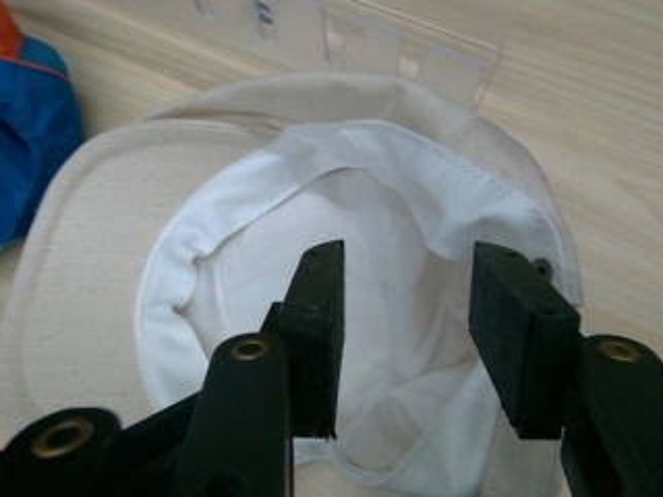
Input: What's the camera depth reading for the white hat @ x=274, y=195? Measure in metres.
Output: 0.250
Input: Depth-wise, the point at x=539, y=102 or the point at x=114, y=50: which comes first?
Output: point at x=539, y=102
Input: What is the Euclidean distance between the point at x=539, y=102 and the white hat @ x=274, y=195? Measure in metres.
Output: 0.156
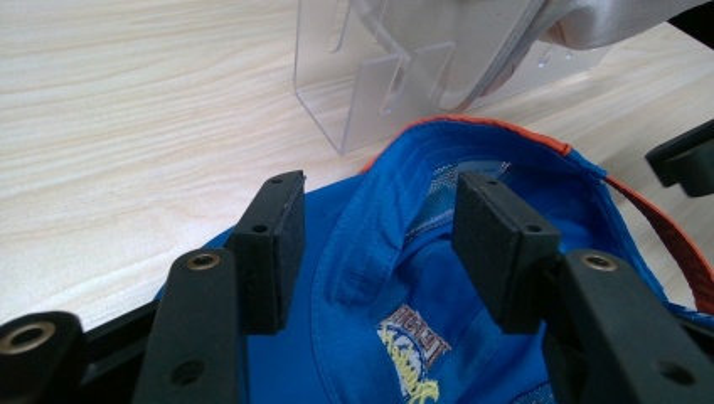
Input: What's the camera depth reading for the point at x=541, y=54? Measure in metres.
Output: 0.273
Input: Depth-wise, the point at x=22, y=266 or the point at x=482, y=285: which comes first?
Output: point at x=482, y=285
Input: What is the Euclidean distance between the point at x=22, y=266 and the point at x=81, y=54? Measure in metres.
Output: 0.154
